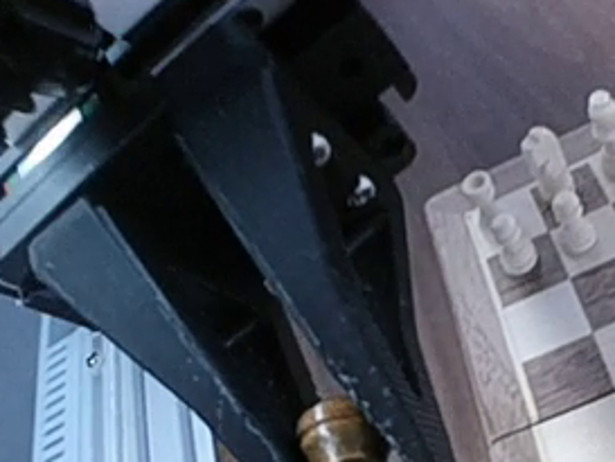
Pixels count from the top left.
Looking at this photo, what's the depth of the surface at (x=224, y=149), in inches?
5.2 in
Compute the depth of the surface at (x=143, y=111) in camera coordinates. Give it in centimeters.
14.0 cm
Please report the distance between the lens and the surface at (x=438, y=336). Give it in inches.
13.9 in
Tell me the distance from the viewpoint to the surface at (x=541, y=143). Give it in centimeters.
31.3 cm
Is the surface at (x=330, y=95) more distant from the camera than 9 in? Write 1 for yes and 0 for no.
0
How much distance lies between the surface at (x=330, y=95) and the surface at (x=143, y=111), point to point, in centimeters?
4.7 cm
